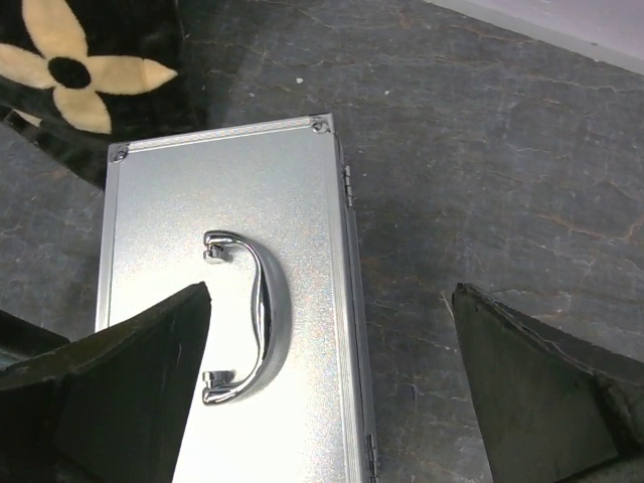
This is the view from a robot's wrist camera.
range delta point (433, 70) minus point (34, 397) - 39.5 centimeters
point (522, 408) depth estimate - 9.3 centimeters
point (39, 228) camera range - 48.2 centimeters
